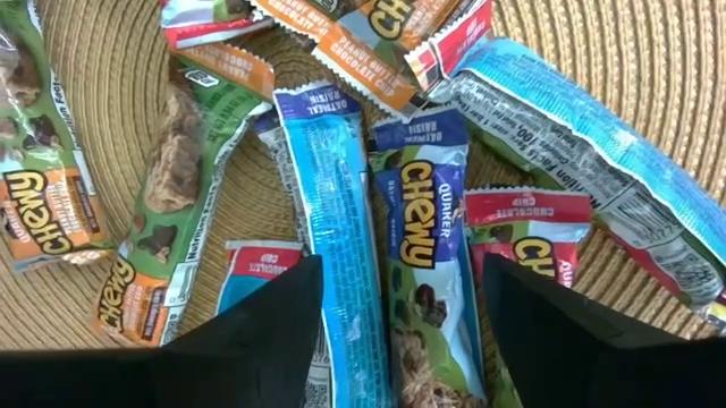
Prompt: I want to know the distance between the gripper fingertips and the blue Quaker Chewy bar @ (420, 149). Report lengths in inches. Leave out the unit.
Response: 1.7

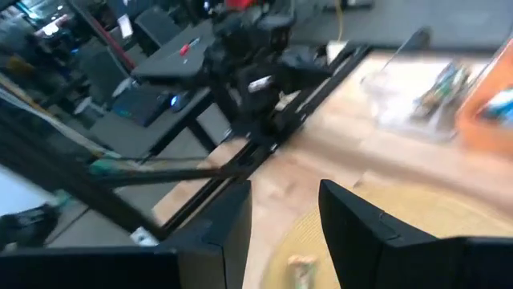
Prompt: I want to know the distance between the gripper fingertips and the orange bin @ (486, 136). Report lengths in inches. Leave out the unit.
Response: 17.0

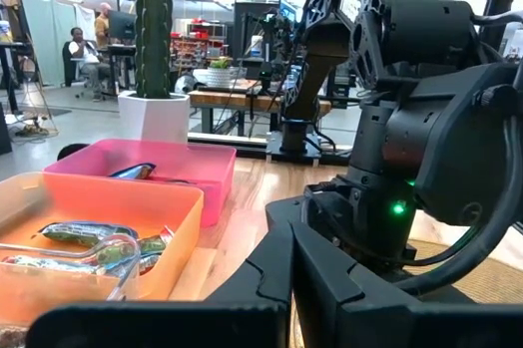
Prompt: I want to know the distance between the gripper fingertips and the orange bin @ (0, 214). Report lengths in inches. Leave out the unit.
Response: 17.7

